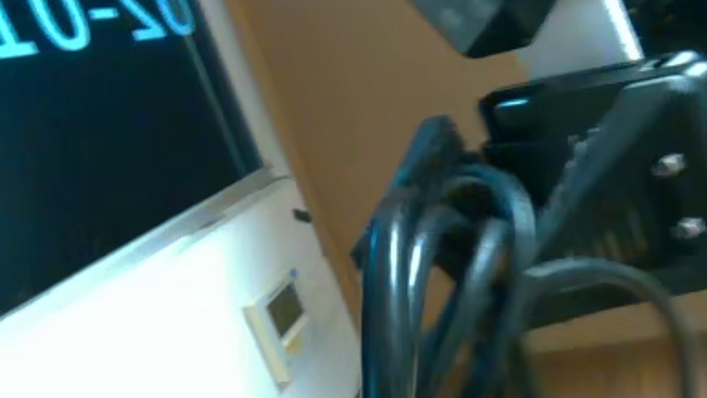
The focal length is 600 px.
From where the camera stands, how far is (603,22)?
0.204 metres

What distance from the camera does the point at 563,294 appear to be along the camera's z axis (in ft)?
0.554

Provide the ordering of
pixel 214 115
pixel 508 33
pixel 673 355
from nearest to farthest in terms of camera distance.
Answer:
pixel 508 33 → pixel 673 355 → pixel 214 115

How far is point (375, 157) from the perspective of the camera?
0.904m

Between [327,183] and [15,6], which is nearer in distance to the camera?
[15,6]

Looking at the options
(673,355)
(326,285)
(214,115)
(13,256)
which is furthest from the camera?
(326,285)

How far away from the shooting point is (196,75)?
2.904 ft

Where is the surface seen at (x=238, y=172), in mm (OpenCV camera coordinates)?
(-173, -39, 920)

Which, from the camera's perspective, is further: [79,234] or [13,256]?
[79,234]

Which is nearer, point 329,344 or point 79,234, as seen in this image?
point 79,234

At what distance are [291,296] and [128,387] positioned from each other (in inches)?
11.54

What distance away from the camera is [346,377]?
0.948 m

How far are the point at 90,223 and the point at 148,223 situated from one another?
8.3 cm

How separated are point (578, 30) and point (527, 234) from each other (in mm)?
94

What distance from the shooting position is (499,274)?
15.4 cm

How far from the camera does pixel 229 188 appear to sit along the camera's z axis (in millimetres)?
891

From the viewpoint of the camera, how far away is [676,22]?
0.810 feet

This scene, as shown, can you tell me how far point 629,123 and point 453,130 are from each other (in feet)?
0.349

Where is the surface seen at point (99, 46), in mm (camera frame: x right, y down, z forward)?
(-300, -180, 739)

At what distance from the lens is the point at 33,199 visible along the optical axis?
0.613 m

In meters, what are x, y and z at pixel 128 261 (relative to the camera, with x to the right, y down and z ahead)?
(-0.248, 0.071, 0.674)

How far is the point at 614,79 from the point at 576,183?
0.148 ft

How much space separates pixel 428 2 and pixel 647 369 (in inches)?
28.11
